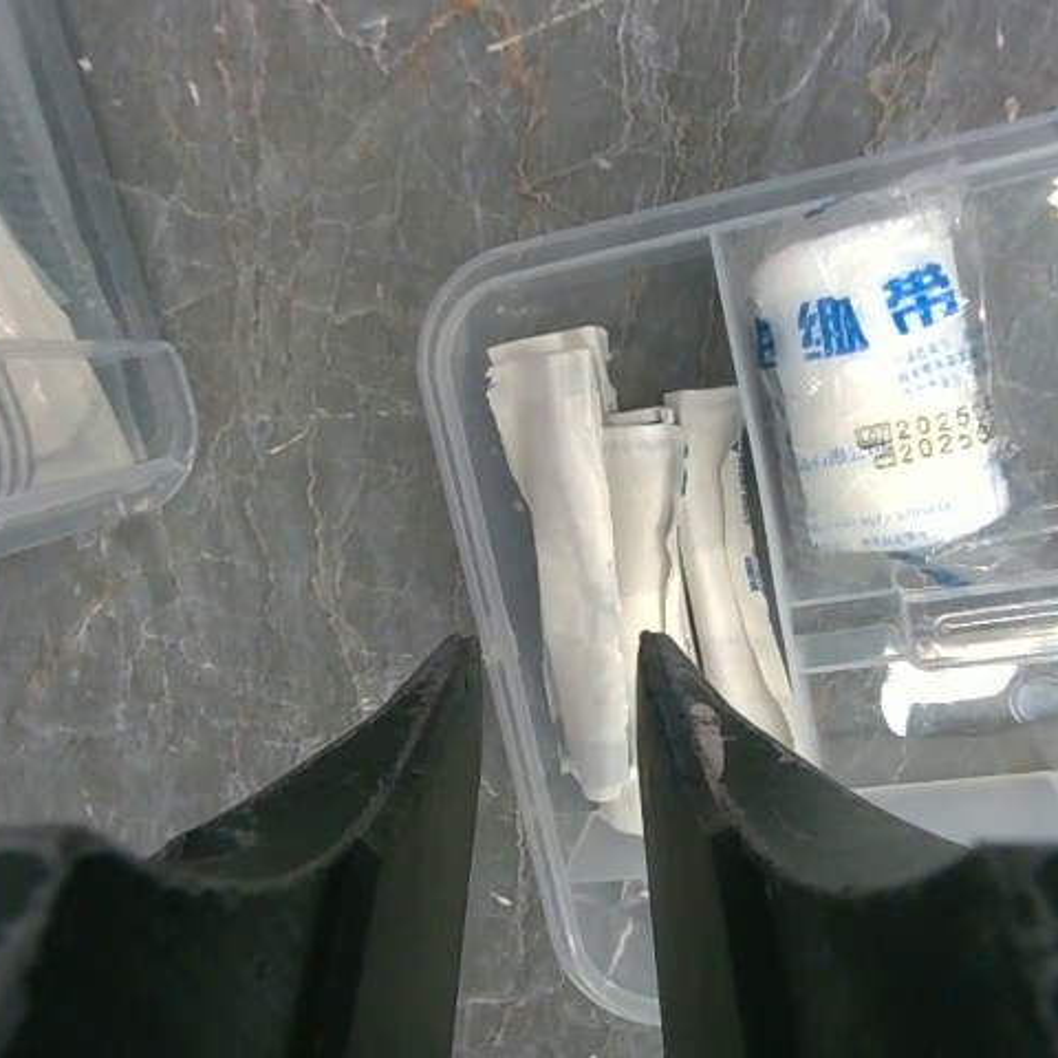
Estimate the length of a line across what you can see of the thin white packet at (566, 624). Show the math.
Actual span ≈ 8.3 cm
Opposite edges: (542, 350), (580, 783)
Apparent span = √((580 - 542)² + (783 - 350)²) = 435 px
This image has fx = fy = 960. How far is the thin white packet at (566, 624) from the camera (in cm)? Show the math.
Distance from the camera = focal length · actual span / apparent span = 960 · 8.3 / 435 = 18.3 cm
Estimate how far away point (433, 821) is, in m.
0.089
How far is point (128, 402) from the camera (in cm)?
19.8
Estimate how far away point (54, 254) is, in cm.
19.4
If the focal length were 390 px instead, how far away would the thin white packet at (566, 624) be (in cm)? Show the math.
Distance from the camera = focal length · actual span / apparent span = 390 · 8.3 / 435 = 7.4 cm
